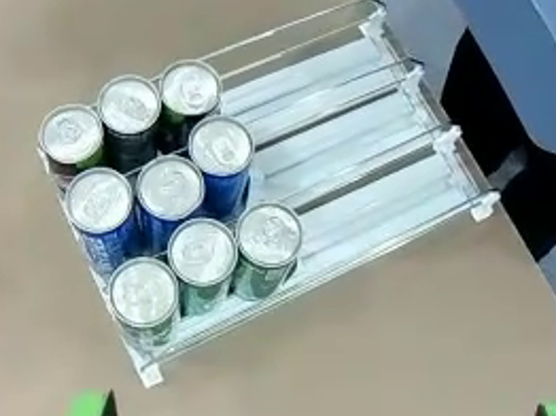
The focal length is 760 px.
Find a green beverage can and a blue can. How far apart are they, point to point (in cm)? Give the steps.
Green beverage can: pixel (268, 232), depth ≈ 57.2 cm
Blue can: pixel (98, 196), depth ≈ 55.9 cm
Gap in the image plane ≈ 13.0 cm
Depth gap = 57.2 − 55.9 = 1.3 cm
Total distance = √(gap in the image plane² + depth gap²) = √(13.0² + 1.3²) = 13.1 cm
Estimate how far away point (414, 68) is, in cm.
78.3
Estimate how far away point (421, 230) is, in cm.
73.8
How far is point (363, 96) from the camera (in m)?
0.777
